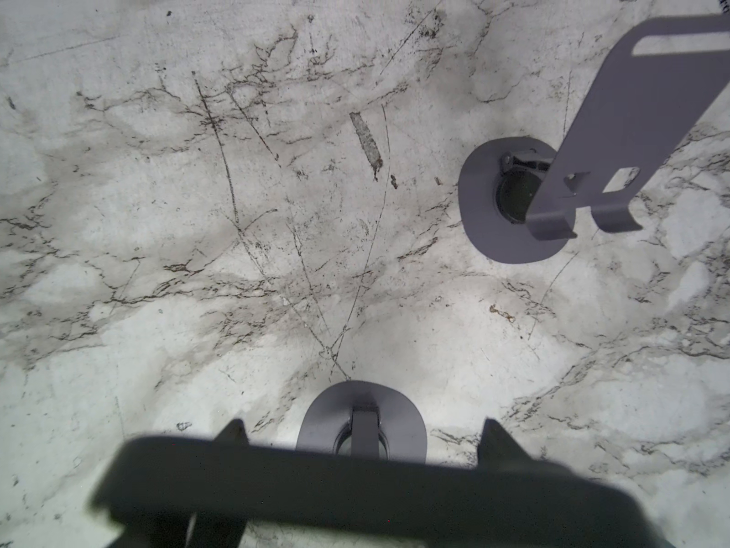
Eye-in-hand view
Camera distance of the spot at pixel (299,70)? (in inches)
8 inches
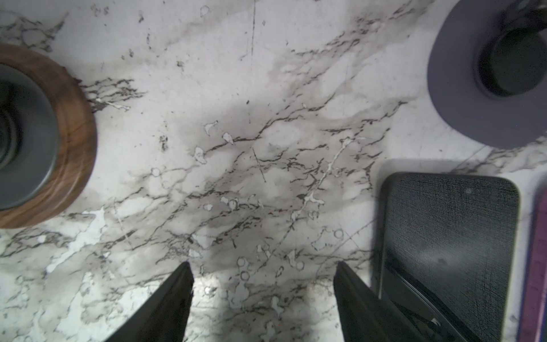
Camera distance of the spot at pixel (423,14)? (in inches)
4 inches
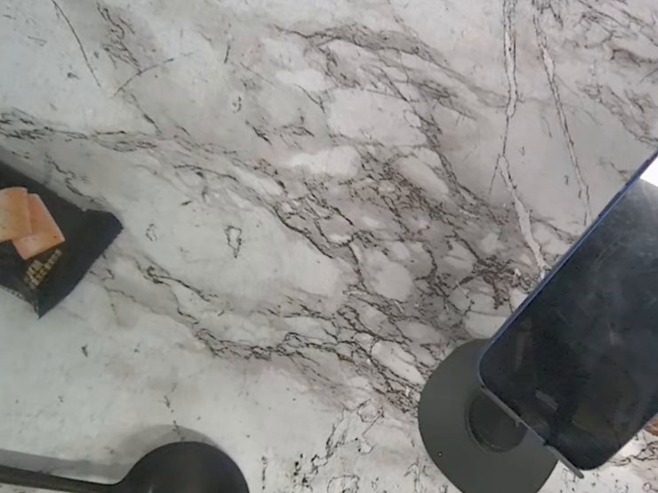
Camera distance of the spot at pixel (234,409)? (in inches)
11 inches
